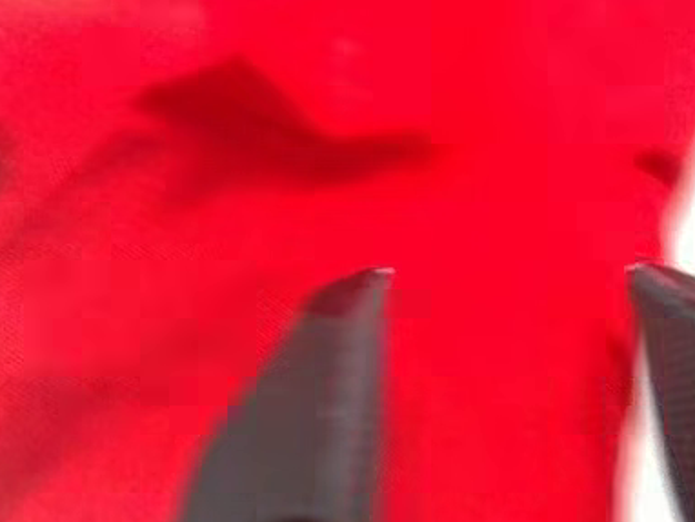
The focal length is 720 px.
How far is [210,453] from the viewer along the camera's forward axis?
0.065 meters

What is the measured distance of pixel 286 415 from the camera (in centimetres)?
6.6

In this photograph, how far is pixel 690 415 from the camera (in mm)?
73

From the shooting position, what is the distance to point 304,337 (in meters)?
0.076

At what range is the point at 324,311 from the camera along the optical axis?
0.081 metres

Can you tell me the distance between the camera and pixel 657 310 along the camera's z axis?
8.4cm

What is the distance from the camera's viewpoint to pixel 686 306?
7.7 cm

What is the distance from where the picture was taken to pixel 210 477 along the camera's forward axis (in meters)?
0.063
